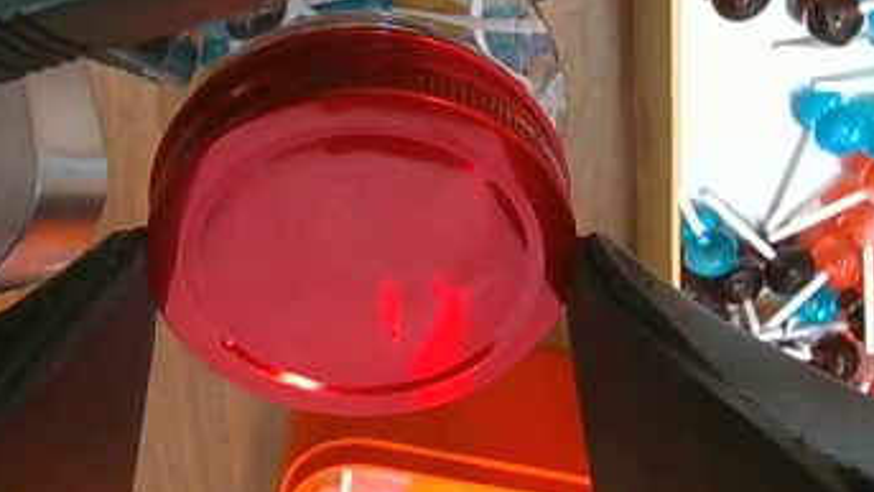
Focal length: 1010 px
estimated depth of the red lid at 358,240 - 137 mm
